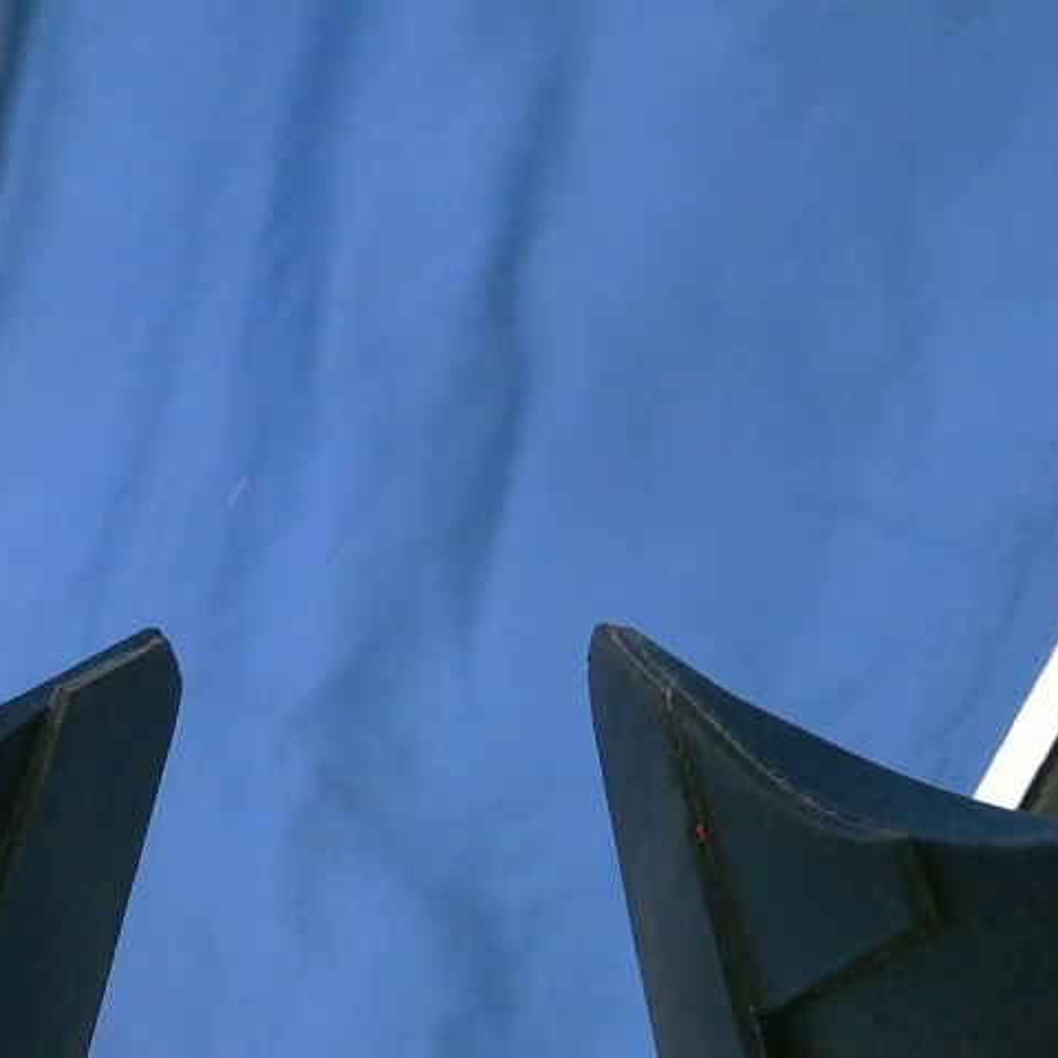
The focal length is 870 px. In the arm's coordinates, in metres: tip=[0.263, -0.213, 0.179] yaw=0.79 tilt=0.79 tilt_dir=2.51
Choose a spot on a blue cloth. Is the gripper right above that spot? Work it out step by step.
Blue cloth: pixel (426, 340)
Going straight down, the gripper lands at: (465, 551)
Offset right in the picture ≈ -0.012 m
Offset up in the picture ≈ 0.072 m
Picture right, in the arm's axes = (cos(yaw), sin(yaw)) = (cos(0.79), sin(0.79)) = (0.704, 0.710)
Picture up, in the arm's axes = (-sin(yaw), cos(yaw)) = (-0.710, 0.704)
Move = offset right × picture right + offset up × picture up = -0.012 × (0.704, 0.710) + 0.072 × (-0.710, 0.704) = (-0.060, 0.042) m
Goal = tip + move = (0.263, -0.213) + (-0.060, 0.042) = (0.203, -0.171) m
Distance to move = √((-0.060)² + 0.042²) = 0.073 m
Lined up (within 0.02 m)? 0.073 ≥ 0.02, so no
